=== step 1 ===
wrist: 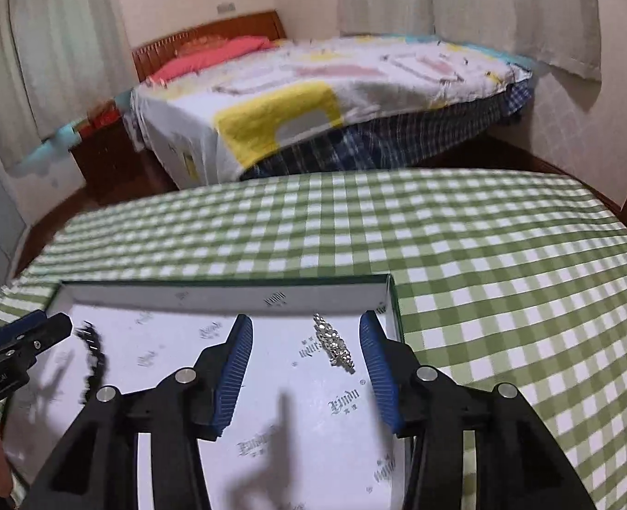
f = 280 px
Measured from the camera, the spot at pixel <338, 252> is 249 millimetres away.
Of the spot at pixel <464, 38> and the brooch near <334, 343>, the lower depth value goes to the brooch near <334, 343>.
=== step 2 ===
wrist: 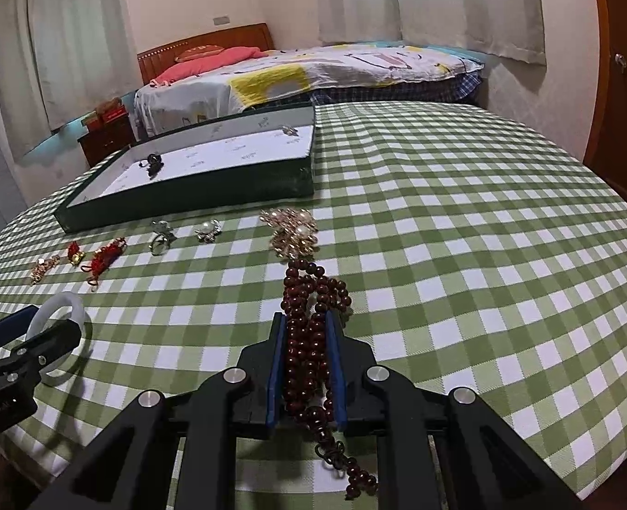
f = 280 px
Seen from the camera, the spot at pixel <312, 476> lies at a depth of 84 millimetres.
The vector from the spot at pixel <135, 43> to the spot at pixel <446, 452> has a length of 2891 millimetres.
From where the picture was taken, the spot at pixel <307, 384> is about 105 millimetres away.
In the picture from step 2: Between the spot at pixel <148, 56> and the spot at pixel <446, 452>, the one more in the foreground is the spot at pixel <446, 452>.
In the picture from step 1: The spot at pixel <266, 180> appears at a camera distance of 377 millimetres.
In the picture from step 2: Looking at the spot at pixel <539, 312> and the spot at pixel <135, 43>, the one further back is the spot at pixel <135, 43>.
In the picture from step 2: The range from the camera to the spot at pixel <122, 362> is 128 millimetres.
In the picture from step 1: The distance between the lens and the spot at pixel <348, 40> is 1311 millimetres.
